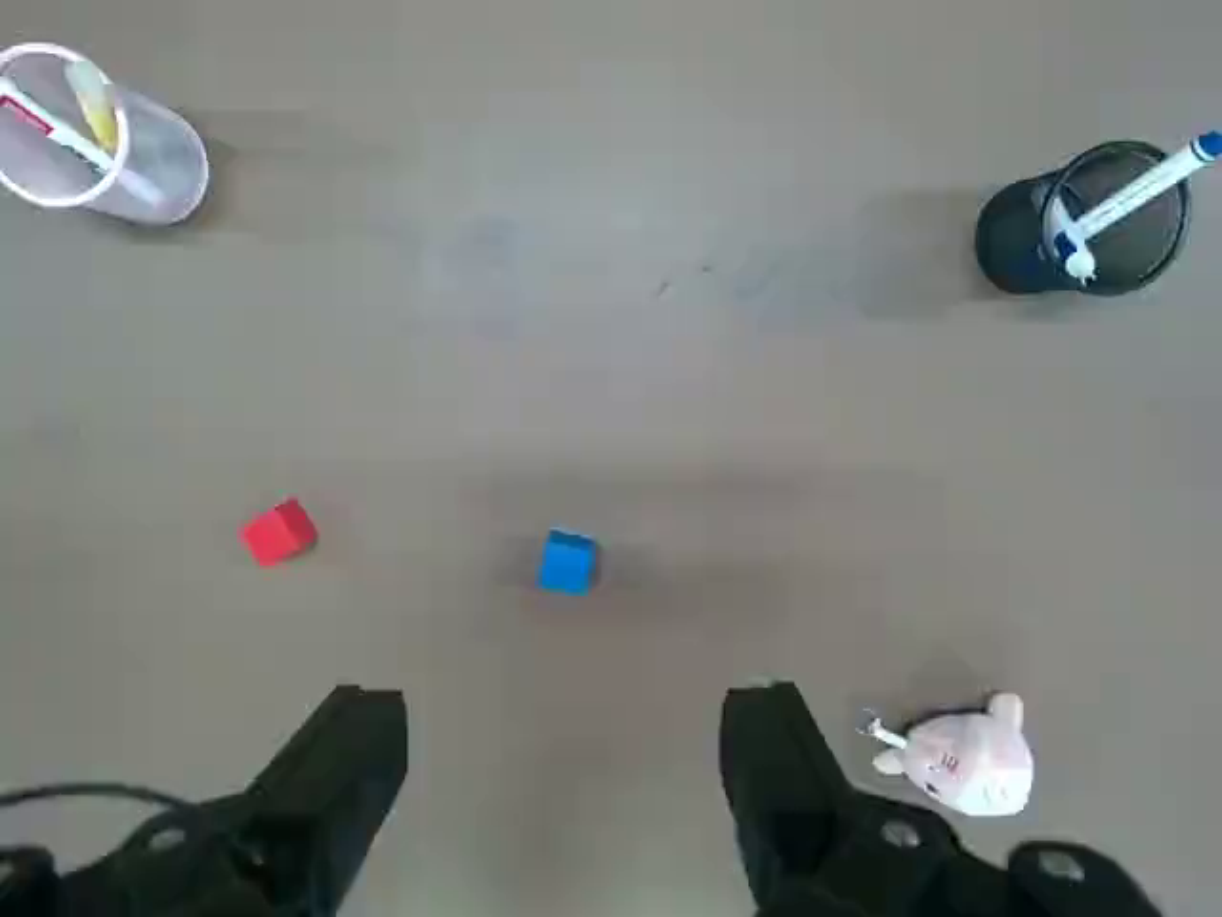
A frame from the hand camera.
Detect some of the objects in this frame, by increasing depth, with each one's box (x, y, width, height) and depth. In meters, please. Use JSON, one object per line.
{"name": "yellow highlighter", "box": [65, 61, 53, 94], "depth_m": 0.441}
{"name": "blue marker", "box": [1046, 132, 176, 151], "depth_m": 0.446}
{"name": "white mesh pen holder", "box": [0, 42, 208, 183], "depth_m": 0.449}
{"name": "black mesh pen holder", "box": [976, 139, 215, 157], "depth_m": 0.491}
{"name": "red cube", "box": [242, 499, 75, 66], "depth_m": 0.533}
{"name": "blue cube", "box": [537, 529, 61, 65], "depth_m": 0.541}
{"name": "white plush keychain", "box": [859, 693, 174, 123], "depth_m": 0.548}

